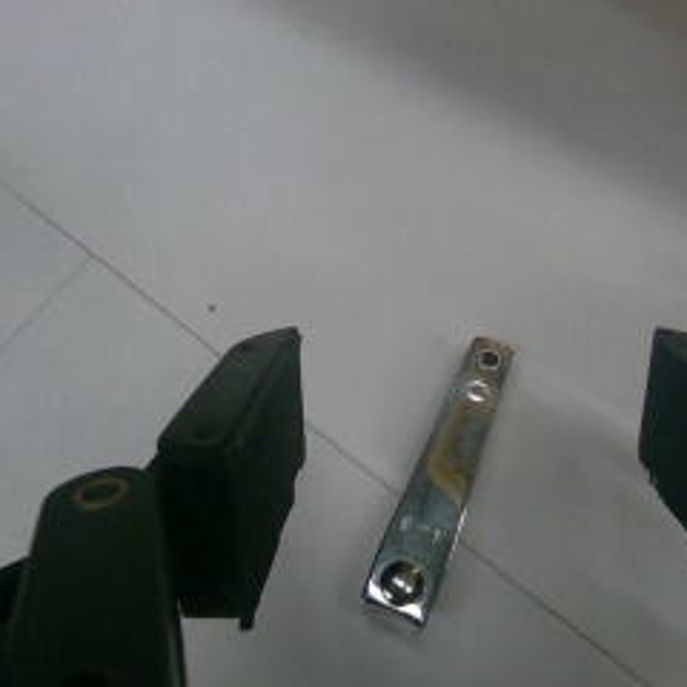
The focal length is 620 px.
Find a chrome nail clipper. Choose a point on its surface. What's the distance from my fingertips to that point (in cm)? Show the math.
Where the fingertips would meet: at (466, 379), depth ≈ 11.2 cm
Chrome nail clipper: at (442, 485), depth ≈ 11.5 cm
Ahead = object depth - fingertip depth = 11.5 - 11.2 = 0.3 cm
Right of the fingertips ≈ -0.4 cm
Down from the fingertips ≈ 2.0 cm
Straight-line distance = √(ahead² + right² + down²) = √(0.3² + (-0.4)² + 2.0²) = 2.1 cm
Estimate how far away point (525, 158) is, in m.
0.150
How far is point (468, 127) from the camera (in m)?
0.154
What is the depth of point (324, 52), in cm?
16.7
